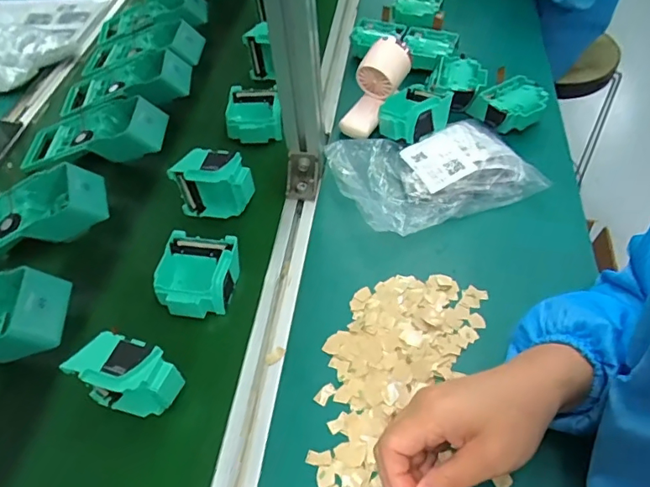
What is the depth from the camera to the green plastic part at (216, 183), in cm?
57.0
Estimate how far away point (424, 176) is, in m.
0.566
